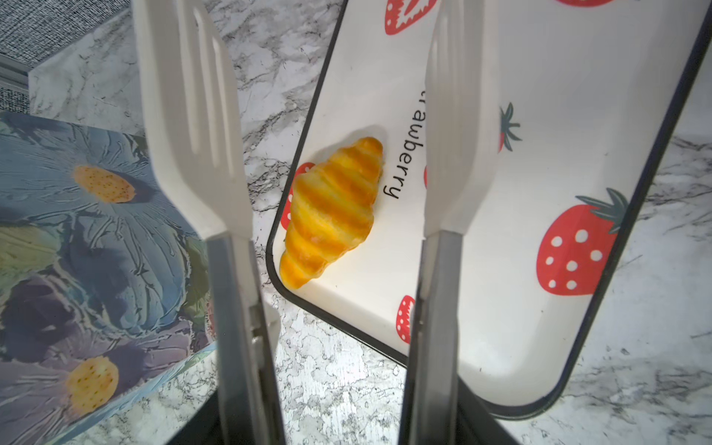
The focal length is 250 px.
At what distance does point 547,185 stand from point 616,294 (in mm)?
88

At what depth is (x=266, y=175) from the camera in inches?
11.10

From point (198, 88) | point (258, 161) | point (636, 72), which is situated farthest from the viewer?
point (258, 161)

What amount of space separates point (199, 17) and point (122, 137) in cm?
23.4

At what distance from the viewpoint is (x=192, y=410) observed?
302 mm

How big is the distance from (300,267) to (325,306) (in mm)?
49

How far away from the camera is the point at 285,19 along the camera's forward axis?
0.282 m

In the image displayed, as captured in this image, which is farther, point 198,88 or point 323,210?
point 323,210

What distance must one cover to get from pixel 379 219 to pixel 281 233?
0.335 ft

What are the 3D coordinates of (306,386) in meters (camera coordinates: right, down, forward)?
(-0.040, 0.167, 0.257)

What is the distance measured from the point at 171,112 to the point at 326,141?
7.79 inches

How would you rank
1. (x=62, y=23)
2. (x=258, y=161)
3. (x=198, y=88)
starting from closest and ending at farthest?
(x=198, y=88), (x=258, y=161), (x=62, y=23)

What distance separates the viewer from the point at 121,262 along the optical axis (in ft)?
0.552

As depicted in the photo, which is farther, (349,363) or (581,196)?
(349,363)

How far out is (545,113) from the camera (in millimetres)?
198

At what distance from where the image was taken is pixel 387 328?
0.228 meters

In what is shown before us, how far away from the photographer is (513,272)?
0.201 m

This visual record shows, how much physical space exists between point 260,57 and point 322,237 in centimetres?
22.2

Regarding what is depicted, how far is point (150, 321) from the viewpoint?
169 millimetres

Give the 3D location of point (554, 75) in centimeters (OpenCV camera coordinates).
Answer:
(16.6, -10.3, 19.7)

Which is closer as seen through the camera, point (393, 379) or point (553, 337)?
point (553, 337)

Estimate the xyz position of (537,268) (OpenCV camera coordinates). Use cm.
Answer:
(15.2, 4.0, 19.6)

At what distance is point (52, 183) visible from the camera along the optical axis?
0.538 feet
